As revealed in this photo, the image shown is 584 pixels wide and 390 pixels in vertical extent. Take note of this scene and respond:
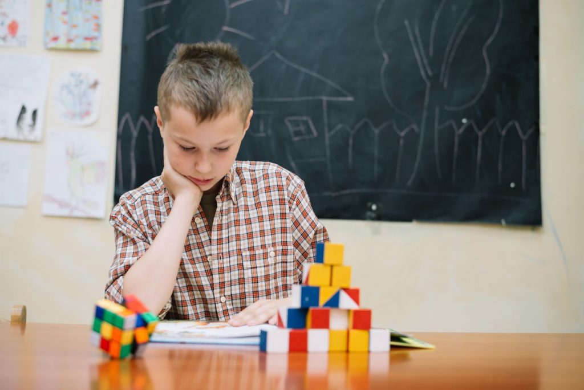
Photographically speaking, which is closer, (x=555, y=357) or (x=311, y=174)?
(x=555, y=357)

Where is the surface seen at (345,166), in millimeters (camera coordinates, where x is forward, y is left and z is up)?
(2447, -224, 121)

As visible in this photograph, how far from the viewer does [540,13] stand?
258 centimetres

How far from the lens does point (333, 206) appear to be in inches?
95.6

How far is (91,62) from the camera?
242 cm

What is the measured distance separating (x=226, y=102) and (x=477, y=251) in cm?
162

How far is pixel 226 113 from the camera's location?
3.99ft

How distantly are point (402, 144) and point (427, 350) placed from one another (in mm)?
1579

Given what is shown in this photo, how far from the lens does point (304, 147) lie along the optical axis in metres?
2.45

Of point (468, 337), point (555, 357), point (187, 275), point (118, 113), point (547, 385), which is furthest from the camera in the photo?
point (118, 113)

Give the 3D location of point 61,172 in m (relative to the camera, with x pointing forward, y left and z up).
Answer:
(2.39, 0.94, 0.09)

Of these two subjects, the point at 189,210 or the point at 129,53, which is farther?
the point at 129,53

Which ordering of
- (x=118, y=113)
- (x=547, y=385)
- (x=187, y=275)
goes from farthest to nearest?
(x=118, y=113) → (x=187, y=275) → (x=547, y=385)

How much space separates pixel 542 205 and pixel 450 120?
545 mm

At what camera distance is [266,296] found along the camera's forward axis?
4.78 feet

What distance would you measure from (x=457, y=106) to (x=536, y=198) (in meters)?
0.52

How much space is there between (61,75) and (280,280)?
149 centimetres

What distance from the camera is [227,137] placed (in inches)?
47.5

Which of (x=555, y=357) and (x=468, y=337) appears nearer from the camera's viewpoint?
(x=555, y=357)

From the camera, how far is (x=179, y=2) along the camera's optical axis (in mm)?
2443

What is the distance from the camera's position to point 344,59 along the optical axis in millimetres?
2477

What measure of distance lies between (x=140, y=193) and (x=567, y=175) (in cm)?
192

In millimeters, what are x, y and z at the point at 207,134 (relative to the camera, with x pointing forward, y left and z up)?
(1180, 171, 122)
